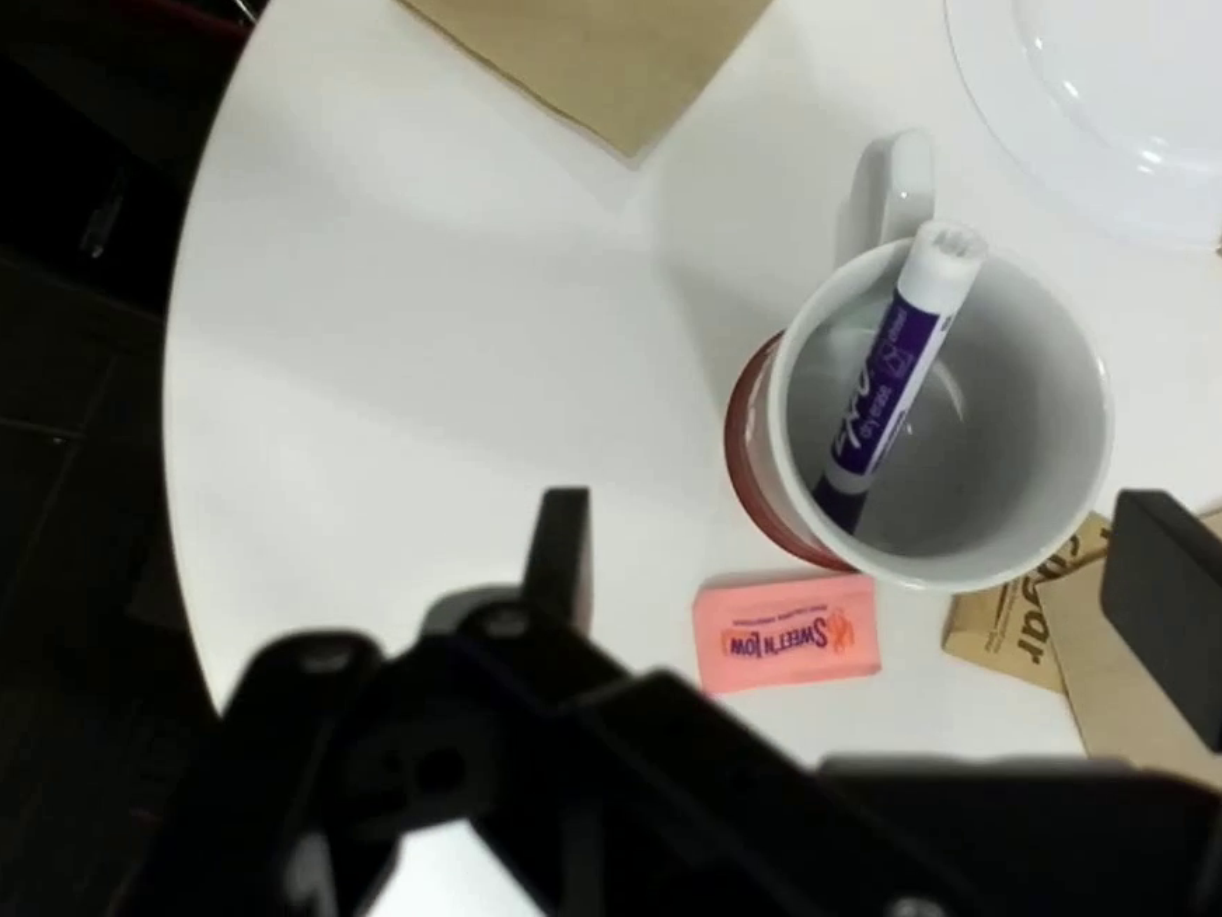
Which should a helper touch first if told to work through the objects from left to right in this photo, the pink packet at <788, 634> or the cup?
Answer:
the pink packet
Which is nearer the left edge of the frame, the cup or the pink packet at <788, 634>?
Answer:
the pink packet
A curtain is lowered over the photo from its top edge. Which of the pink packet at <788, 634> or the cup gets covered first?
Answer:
the cup
